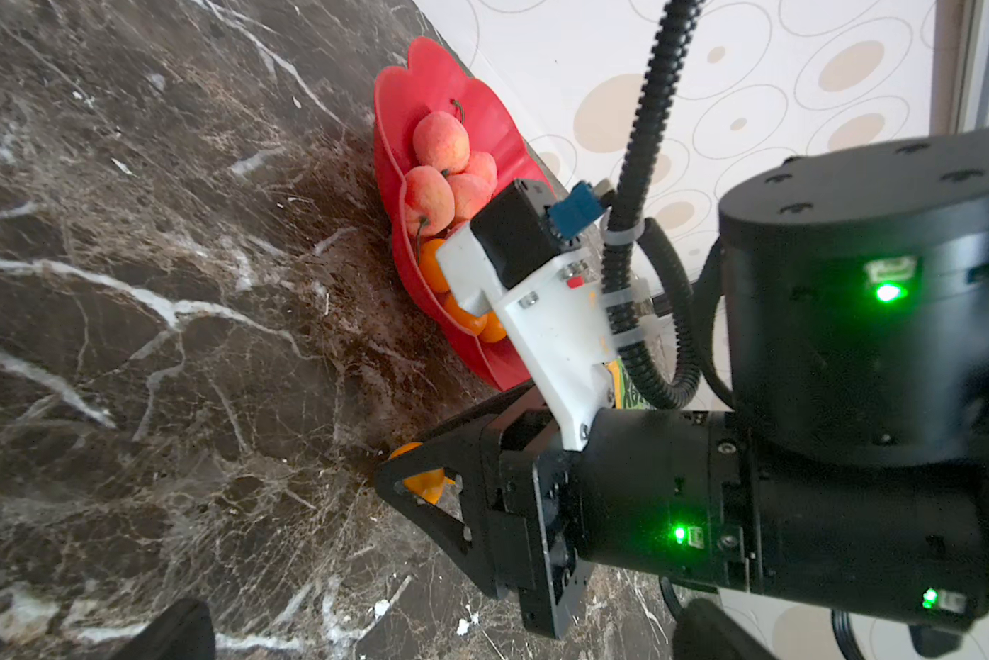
### How far back from the lens is the bowl at column 402, row 98? (in cm) Answer in JSON.
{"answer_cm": 29.8}

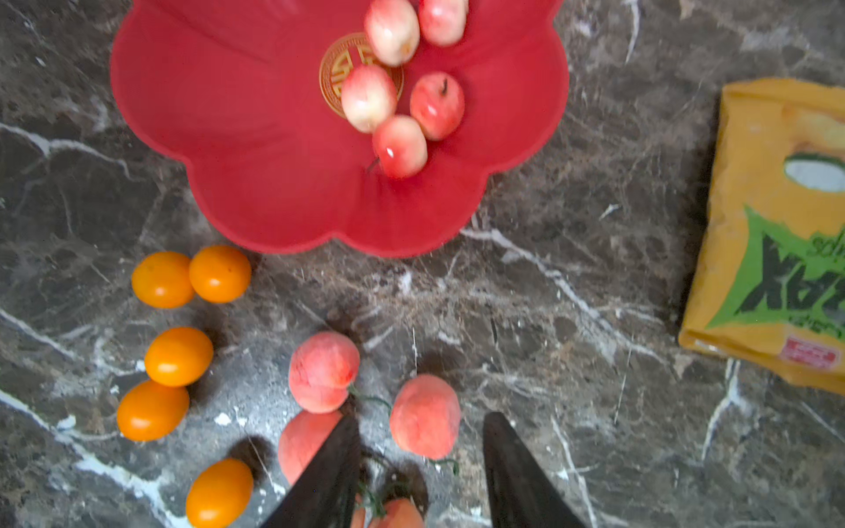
### How far back from the lens is the peaches at column 323, row 370? (in cm) Answer in JSON.
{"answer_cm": 16.3}

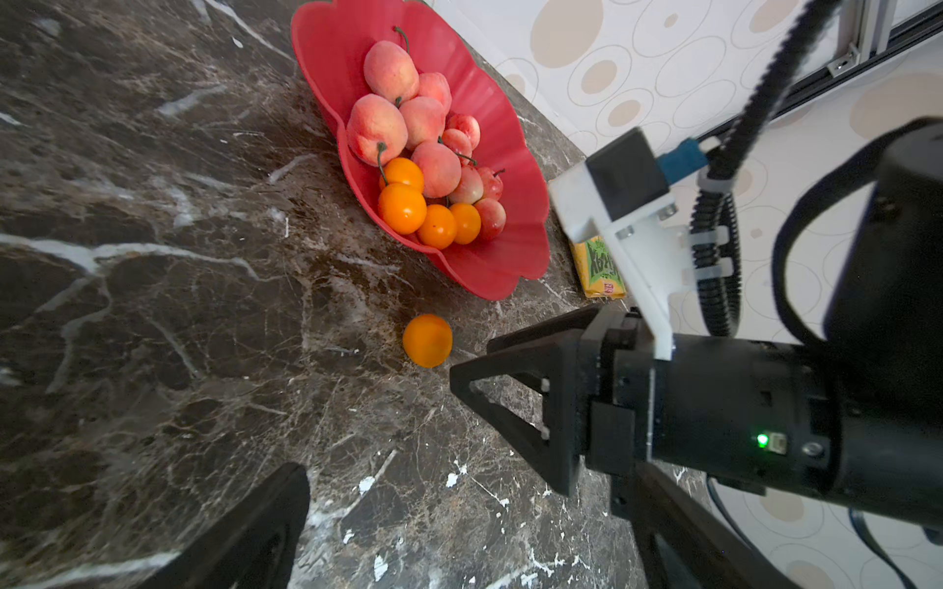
### How far back from the lens is the loose orange fruit at column 427, row 339? (in cm) Answer in JSON.
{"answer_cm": 21.1}

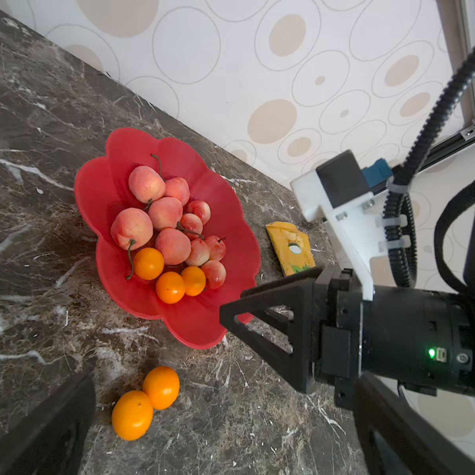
### How far back from the lens is the red flower-shaped fruit bowl at column 101, row 194? (in cm) Answer in JSON.
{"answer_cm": 27.2}

